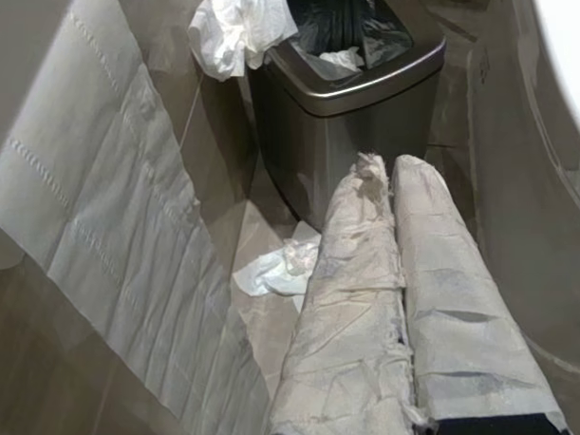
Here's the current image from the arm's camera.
Query: Where along the depth axis is the surface at 225,396, counting from the camera? No need to be exact.
Result: 46 centimetres.
Query: Please compare the surface at 254,250 and the surface at 353,4 and say which is nearer to the camera.
Result: The surface at 353,4.
Query: Between the surface at 225,396 and the surface at 531,121, how far is it? No need to be exact.
Result: 32 centimetres.
Query: The surface at 511,262 — depth? No need to be exact.
Result: 77 centimetres.
Query: How far into the scene is the surface at 123,325, counting from the camera? No need to be exact.
Result: 27 centimetres.
Query: Distance of the surface at 159,32 from camera < 30 centimetres?
Result: No.
Query: What's the camera depth reading for the surface at 531,121? No need to be exact.
Result: 48 centimetres.
Query: Tell me how far it is between the surface at 254,250 and the surface at 511,262. No need to be exact.
Result: 34 centimetres.
